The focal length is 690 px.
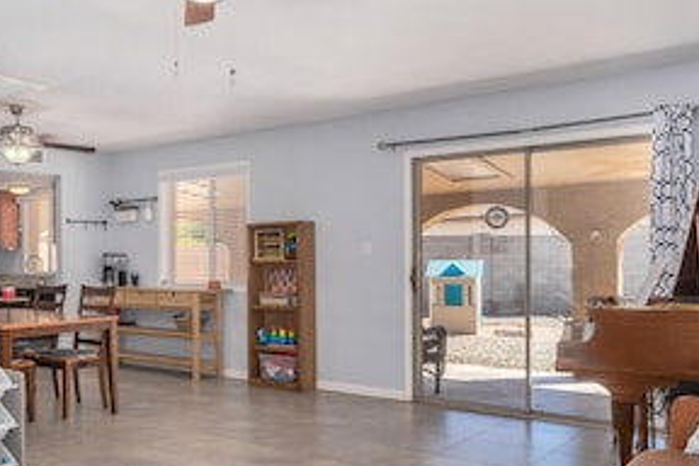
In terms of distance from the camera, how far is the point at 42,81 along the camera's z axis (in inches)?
185

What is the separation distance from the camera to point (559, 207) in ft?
18.4

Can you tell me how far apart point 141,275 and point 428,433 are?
4.11 metres

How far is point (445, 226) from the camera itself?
602 centimetres

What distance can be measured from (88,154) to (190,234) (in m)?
1.62

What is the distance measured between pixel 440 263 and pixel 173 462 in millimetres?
3001

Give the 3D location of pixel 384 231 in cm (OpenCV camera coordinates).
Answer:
(25, 0, 620)

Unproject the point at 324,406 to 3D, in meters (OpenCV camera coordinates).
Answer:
(-0.24, 1.42, 5.68)

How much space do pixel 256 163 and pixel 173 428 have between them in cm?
308

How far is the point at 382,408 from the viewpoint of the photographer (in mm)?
5695

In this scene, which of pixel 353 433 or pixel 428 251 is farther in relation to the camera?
pixel 428 251

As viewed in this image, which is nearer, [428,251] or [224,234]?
[428,251]

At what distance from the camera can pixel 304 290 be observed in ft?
21.1

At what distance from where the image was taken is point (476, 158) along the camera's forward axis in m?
5.90

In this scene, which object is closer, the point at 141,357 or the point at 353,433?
the point at 353,433

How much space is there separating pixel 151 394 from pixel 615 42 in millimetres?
4338

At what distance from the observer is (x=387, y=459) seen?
4167mm

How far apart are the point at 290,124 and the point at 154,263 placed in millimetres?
2305

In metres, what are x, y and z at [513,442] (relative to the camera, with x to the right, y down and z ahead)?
(1.01, 1.37, 4.78)

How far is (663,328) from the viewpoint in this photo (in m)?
3.53

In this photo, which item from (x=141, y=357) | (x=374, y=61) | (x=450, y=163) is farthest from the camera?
(x=141, y=357)

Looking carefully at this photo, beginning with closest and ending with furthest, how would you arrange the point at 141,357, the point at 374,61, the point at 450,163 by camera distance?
the point at 374,61 < the point at 450,163 < the point at 141,357

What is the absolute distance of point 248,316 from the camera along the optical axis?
6.65 meters
